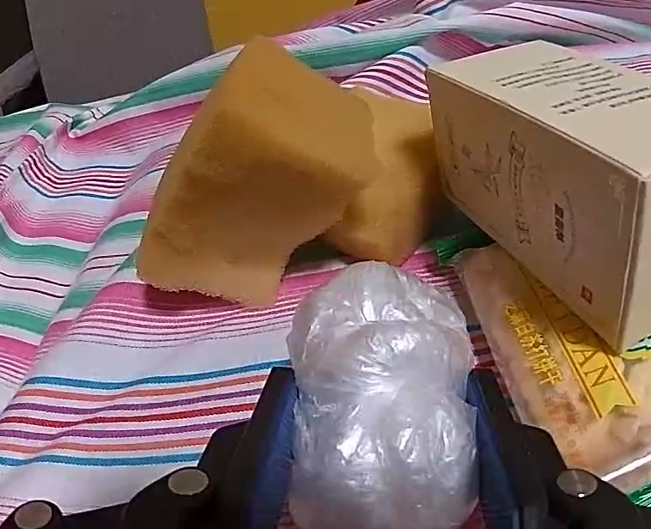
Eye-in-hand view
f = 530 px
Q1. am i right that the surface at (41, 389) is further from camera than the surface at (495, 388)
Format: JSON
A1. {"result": true}

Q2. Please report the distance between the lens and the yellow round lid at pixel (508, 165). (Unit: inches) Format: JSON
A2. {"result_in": null}

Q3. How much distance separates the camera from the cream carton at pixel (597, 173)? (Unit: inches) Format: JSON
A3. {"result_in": 4}

